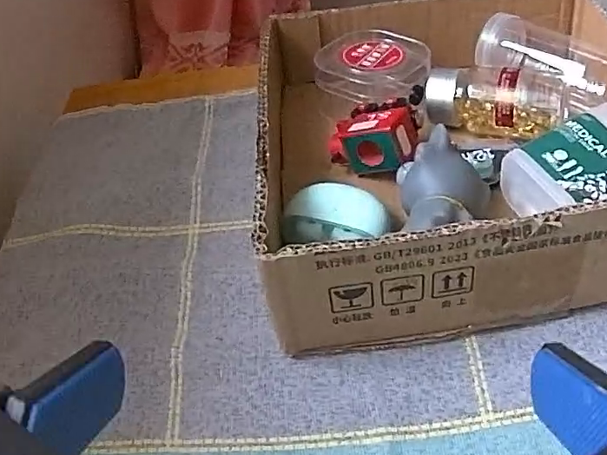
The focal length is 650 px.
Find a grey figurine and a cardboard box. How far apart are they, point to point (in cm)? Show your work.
Grey figurine: at (438, 187), depth ≈ 32.5 cm
Cardboard box: at (511, 269), depth ≈ 29.1 cm
Gap in the image plane ≈ 4.8 cm
Depth gap = 32.5 - 29.1 = 3.4 cm
Distance = sqrt(gap in the image plane^2 + depth gap^2) = sqrt(4.8^2 + 3.4^2) = 5.9 cm
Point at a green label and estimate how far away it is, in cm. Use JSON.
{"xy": [583, 155], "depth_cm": 33.1}
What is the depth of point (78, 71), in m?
0.689
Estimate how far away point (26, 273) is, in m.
0.371
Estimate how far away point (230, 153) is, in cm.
45.0
